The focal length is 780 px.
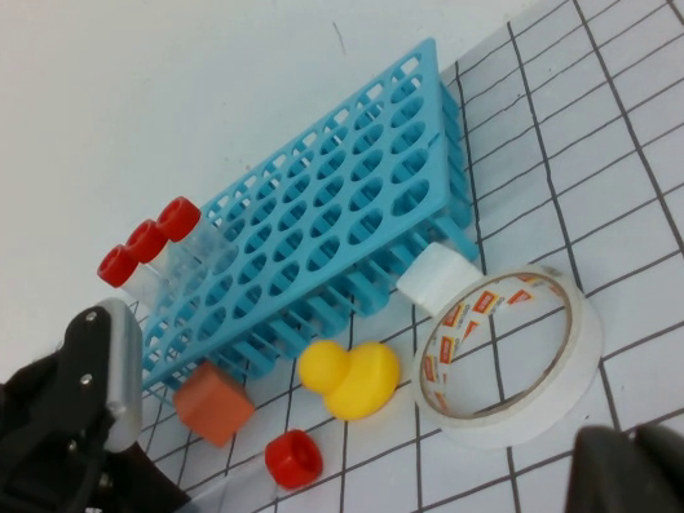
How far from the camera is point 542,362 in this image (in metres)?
0.36

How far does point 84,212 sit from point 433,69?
1.287 ft

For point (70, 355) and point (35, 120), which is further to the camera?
point (35, 120)

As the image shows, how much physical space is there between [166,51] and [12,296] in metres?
0.35

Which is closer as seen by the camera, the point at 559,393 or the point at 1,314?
the point at 559,393

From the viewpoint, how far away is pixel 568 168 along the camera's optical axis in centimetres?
43.4

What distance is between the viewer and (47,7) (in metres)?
0.61

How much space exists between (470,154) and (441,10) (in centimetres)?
14.7

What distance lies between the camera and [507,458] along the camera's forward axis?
1.094 ft

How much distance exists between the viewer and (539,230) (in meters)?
0.42

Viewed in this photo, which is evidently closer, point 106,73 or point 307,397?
point 307,397

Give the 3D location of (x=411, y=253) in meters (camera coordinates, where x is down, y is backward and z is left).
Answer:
(-0.001, -0.444, -0.039)

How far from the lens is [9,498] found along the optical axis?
358 millimetres

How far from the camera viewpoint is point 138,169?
27.80 inches

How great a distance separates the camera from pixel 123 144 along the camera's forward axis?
68.8cm

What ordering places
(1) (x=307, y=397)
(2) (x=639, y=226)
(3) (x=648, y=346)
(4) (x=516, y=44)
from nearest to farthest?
(3) (x=648, y=346)
(2) (x=639, y=226)
(1) (x=307, y=397)
(4) (x=516, y=44)

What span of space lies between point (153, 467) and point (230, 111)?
0.33 meters

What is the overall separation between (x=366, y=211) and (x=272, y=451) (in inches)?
5.66

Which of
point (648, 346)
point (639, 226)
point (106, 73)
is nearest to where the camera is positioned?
point (648, 346)

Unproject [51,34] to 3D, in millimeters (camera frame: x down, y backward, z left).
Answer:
(-178, -623, 233)

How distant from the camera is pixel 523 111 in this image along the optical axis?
50.0cm

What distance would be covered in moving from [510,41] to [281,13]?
173mm

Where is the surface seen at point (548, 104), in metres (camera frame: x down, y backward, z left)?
(-0.093, -0.487, -0.126)
